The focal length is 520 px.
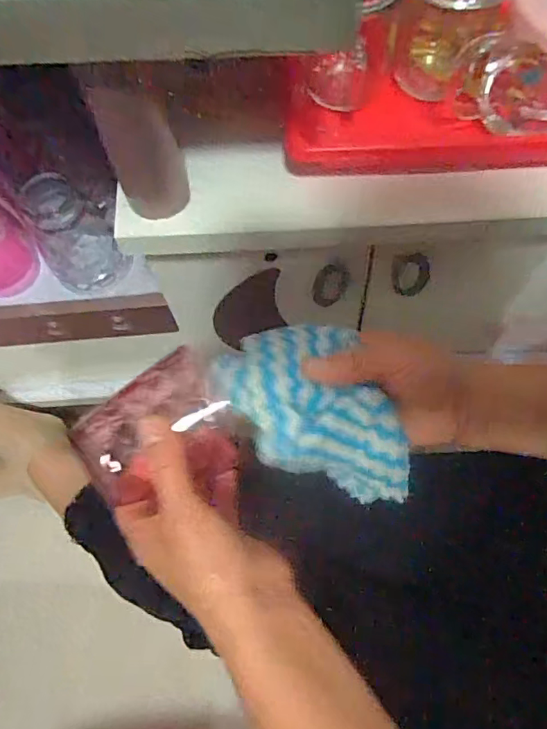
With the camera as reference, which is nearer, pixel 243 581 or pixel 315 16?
pixel 243 581

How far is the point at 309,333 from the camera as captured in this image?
0.330m

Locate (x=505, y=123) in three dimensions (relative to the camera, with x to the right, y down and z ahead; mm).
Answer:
(197, -203, 437)

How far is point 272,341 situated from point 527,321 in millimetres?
488

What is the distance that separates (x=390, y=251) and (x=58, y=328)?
370mm

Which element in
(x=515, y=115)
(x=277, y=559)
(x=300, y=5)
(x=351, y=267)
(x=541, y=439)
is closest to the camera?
(x=277, y=559)

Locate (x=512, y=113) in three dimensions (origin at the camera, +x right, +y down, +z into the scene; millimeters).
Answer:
(200, -208, 431)

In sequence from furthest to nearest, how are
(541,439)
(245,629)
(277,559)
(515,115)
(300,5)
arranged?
(515,115) > (300,5) > (541,439) > (277,559) > (245,629)

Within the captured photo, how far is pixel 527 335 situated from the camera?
0.683 m

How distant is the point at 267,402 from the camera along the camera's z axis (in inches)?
11.62

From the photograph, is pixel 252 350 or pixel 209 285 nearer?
pixel 252 350

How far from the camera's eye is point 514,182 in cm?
45.0

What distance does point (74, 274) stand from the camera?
57.2cm

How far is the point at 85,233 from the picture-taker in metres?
0.540

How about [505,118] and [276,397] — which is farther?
[505,118]

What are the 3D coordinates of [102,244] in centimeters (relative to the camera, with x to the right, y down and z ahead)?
(-17.1, -12.0, 55.1)

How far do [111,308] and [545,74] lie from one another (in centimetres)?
45.5

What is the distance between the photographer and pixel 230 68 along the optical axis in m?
0.429

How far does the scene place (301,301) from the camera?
56.0cm

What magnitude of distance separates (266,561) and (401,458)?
10.6 cm

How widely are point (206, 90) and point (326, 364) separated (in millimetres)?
267

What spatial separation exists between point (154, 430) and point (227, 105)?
11.85 inches

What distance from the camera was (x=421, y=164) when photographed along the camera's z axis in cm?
44.3
